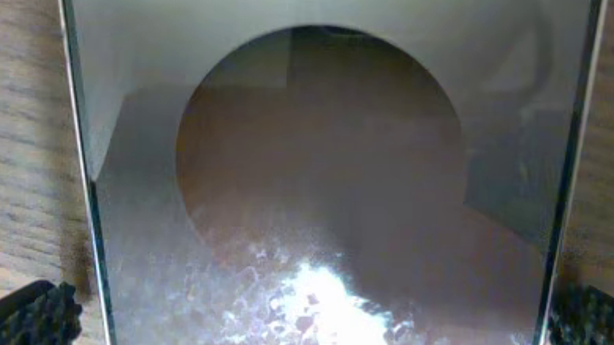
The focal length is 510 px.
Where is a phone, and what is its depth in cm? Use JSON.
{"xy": [334, 0], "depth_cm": 7.8}
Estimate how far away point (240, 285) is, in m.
0.10
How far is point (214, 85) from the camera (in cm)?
8.3
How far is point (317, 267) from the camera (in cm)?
9.2
